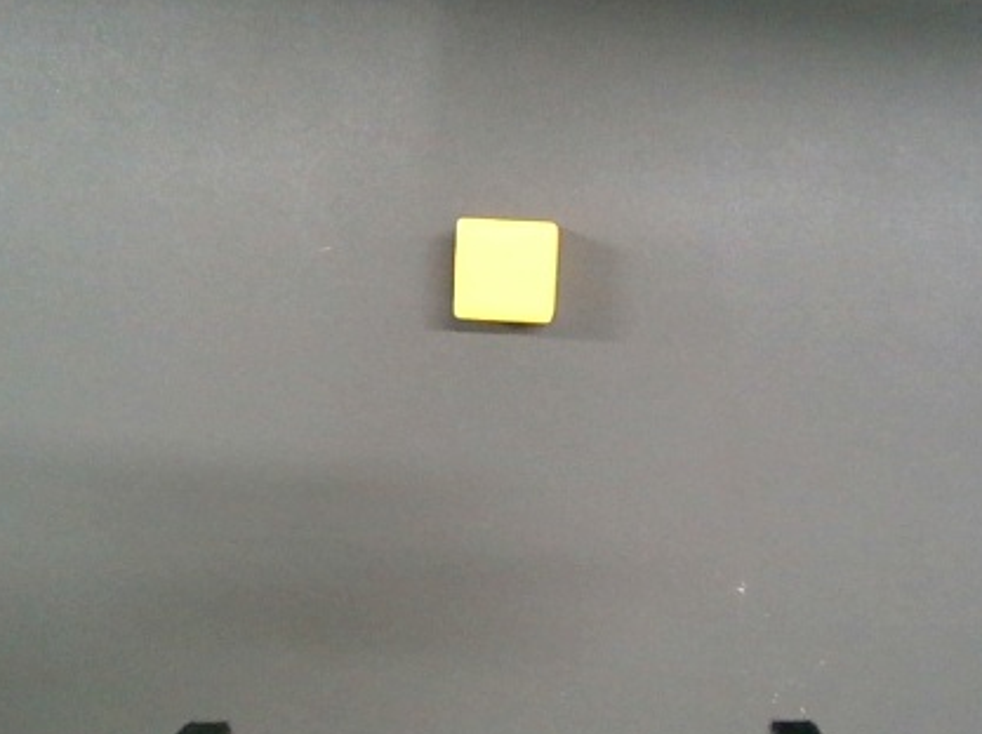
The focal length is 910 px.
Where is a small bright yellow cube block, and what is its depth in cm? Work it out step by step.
Position in the image: (502, 257)
Opposite edges: (456, 268), (557, 273)
Size in pixels = sqrt((557 - 456)^2 + (273 - 268)^2) = 101 px
True size ≈ 5.1 cm
Depth = focal length * true size / size in pixels = 910 * 5.1 / 101 = 46.0 cm
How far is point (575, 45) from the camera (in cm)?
48.4
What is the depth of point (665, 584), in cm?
54.1
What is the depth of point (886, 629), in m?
0.541
